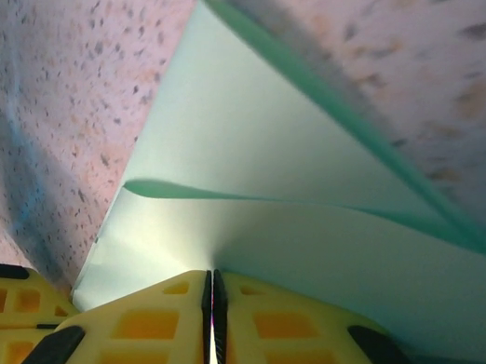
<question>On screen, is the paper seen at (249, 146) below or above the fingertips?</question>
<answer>Above.</answer>
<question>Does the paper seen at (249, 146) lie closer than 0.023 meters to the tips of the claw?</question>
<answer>No.</answer>
